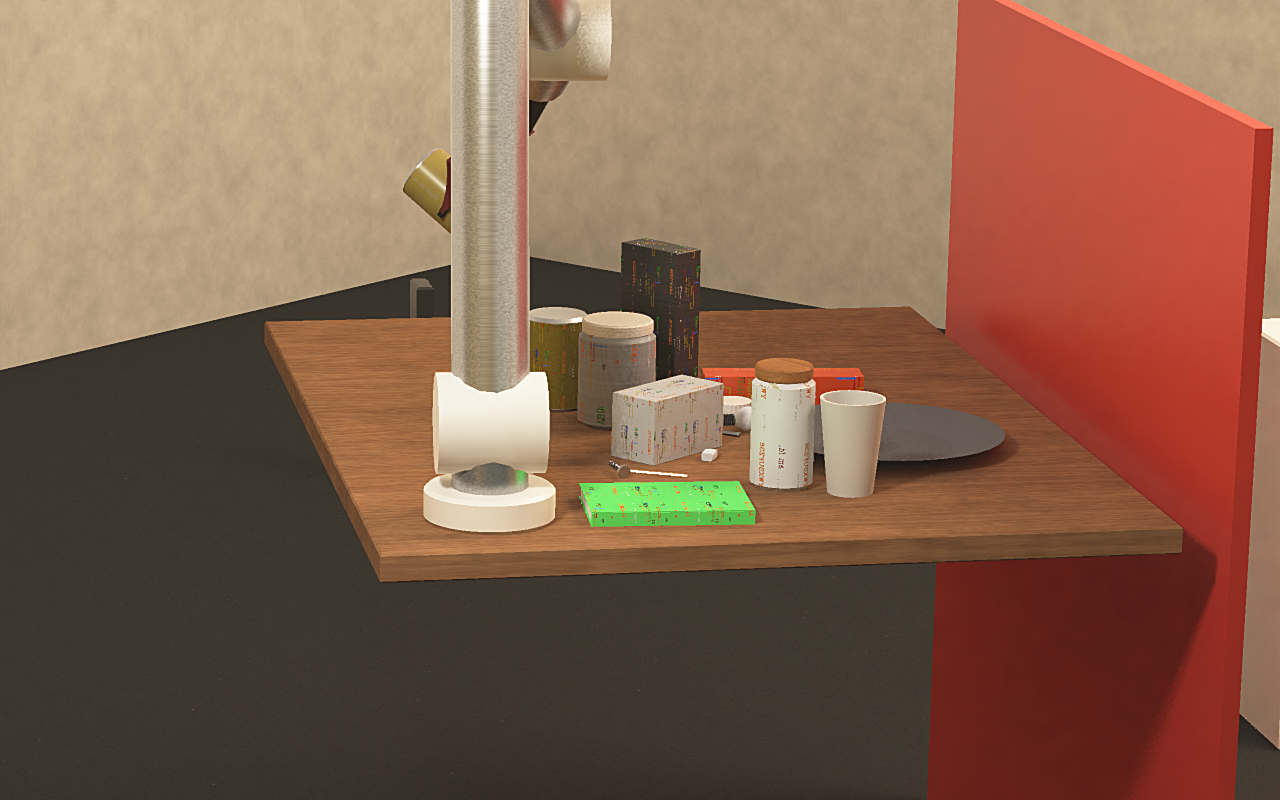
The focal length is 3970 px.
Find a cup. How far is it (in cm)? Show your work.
Position in the image: (851, 440)
Endpoints: (853, 390), (853, 497)
Size in the image = 497 - 390 = 107 px
Physical size ≈ 11.9 cm
Distance = focal length · physical size / size in the image = 3970 · 11.9 / 107 = 441.5 cm
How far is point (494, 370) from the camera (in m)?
4.059
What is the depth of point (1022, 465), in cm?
438.4
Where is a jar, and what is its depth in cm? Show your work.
Position in the image: (782, 425)
Endpoints: (780, 491), (784, 358)
Size in the image = √((784 - 780)² + (491 - 358)²) = 133 px
Physical size ≈ 14.2 cm
Distance = focal length · physical size / size in the image = 3970 · 14.2 / 133 = 423.9 cm
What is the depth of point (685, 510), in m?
4.113
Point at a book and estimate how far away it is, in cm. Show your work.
Position in the image: (666, 504)
Endpoints: (582, 505), (750, 502)
Size in the image = √((750 - 582)² + (505 - 502)²) = 168 px
Physical size ≈ 17.6 cm
Distance = focal length · physical size / size in the image = 3970 · 17.6 / 168 = 415.9 cm
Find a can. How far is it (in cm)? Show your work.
Position in the image: (556, 353)
Endpoints: (558, 307), (558, 411)
Size in the image = 411 - 307 = 104 px
Physical size ≈ 12.0 cm
Distance = focal length · physical size / size in the image = 3970 · 12.0 / 104 = 458.1 cm
